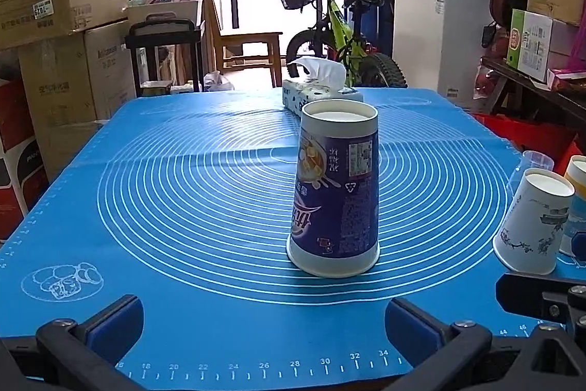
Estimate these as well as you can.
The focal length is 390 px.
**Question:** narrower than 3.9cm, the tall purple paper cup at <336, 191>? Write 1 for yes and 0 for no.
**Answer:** 0

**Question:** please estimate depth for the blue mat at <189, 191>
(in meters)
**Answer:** 0.426m from the camera.

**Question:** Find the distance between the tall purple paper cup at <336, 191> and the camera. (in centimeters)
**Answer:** Depth: 27.0cm.

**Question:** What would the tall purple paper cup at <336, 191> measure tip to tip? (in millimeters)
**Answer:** close to 138mm

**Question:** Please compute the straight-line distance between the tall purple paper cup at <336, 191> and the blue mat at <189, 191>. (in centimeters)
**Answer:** It comes to 20.7cm.

